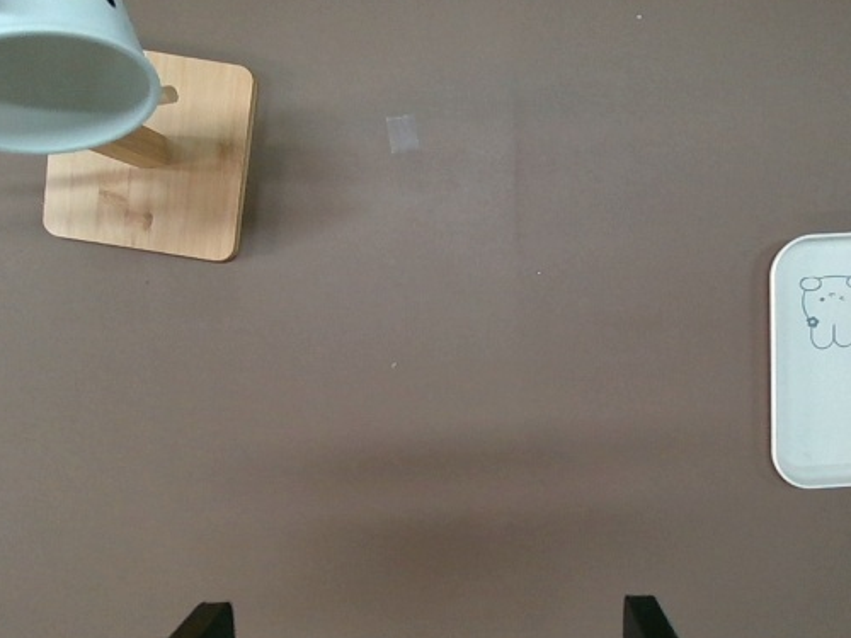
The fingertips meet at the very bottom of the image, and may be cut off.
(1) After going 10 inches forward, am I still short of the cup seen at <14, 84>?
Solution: no
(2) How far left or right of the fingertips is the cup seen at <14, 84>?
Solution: 21.6 centimetres to the left
